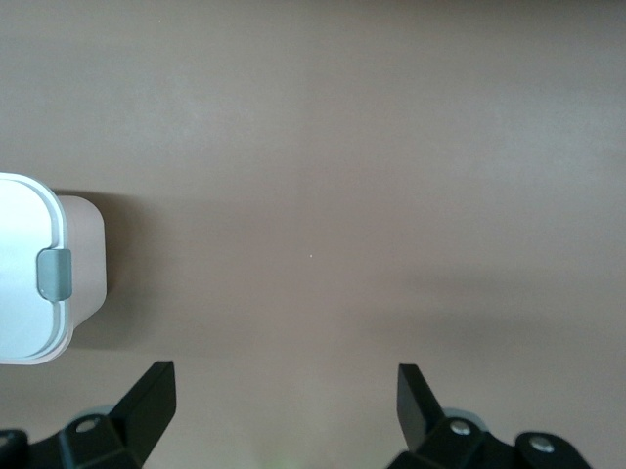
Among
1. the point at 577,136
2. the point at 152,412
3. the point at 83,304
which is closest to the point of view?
the point at 152,412

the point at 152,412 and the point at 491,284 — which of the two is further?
the point at 491,284

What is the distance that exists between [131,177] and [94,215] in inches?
3.15

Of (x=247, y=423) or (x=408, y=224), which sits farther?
(x=247, y=423)

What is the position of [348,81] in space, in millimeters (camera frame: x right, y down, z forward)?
(50, -232, 566)

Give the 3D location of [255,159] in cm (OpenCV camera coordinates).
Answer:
(-9.2, -11.8, 58.6)

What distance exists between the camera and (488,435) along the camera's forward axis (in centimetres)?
10.7

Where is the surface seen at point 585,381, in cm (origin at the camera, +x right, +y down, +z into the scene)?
(45.9, 24.8, 63.8)

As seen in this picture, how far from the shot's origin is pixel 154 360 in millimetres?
643

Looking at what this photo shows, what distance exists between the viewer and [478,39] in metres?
0.554

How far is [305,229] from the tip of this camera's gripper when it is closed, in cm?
44.4

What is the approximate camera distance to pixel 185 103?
0.574m

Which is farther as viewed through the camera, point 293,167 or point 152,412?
point 293,167

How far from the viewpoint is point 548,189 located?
1.928ft

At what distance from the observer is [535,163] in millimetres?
581

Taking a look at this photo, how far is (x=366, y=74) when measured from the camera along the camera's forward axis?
0.564m

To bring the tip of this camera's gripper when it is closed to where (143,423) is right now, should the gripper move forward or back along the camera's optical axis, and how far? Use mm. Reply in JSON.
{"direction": "back", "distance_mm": 39}

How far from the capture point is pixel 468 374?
2.095ft

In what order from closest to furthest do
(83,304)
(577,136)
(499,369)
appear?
(83,304)
(577,136)
(499,369)

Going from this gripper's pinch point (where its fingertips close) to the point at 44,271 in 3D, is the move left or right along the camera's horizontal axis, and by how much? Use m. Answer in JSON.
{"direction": "left", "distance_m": 0.322}

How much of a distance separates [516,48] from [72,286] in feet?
2.341

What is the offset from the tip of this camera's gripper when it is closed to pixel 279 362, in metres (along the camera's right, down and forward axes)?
(-0.051, 0.154, 0.476)

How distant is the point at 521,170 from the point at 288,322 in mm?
443

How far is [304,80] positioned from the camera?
56.7 cm

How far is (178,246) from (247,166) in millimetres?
172

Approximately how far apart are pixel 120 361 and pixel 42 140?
14.98 inches

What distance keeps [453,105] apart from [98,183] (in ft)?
1.853
